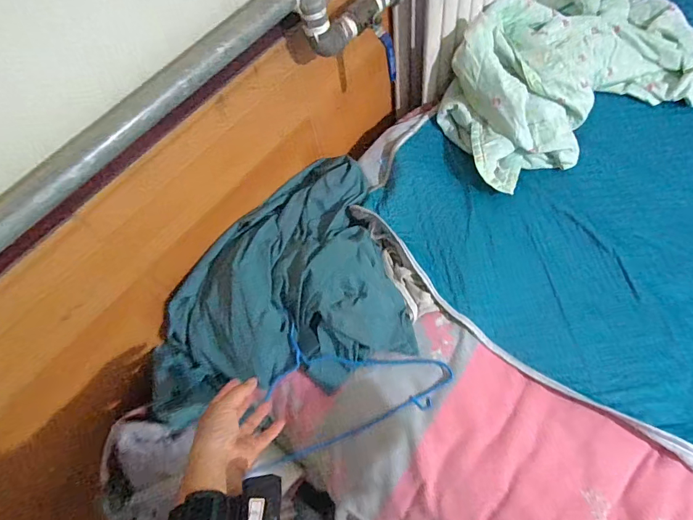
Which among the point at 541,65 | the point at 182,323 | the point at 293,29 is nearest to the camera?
the point at 293,29

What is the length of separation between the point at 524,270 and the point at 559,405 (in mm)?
235

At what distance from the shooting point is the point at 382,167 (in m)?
0.885

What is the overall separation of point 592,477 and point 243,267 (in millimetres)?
622

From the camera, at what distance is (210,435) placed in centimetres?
44.5

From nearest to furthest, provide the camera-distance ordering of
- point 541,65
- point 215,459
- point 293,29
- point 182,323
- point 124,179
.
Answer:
point 215,459 → point 124,179 → point 293,29 → point 182,323 → point 541,65

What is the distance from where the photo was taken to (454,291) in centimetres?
74.4

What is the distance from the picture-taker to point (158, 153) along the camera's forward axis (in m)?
0.593

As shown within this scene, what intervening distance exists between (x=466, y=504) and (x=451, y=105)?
74.0cm

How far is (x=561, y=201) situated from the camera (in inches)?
33.41

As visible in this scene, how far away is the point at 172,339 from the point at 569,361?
0.669 metres

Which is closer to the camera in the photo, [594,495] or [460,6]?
[594,495]

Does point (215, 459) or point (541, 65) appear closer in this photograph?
point (215, 459)

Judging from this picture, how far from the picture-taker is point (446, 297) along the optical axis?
0.736 m

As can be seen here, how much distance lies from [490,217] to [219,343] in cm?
54.9

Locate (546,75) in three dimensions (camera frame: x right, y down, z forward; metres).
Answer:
(0.398, -0.368, 0.842)

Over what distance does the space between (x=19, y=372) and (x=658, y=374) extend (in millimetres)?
968

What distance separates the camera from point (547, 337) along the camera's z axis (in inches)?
27.71

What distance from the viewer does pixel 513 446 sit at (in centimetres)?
64.8

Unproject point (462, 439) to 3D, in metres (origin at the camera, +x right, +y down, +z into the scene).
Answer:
(0.180, 0.278, 0.654)

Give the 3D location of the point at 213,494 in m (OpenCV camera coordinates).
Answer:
(-0.125, 0.221, 0.399)

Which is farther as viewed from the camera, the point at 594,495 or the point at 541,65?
the point at 541,65

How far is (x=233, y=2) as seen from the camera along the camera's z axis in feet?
1.908
